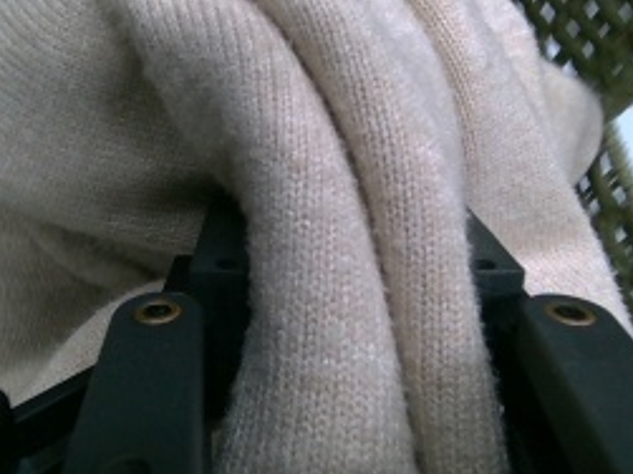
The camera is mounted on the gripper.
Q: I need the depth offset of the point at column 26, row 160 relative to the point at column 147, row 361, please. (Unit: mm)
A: 25 mm
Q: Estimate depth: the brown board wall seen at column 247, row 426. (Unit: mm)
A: This photo doesn't show any brown board wall.
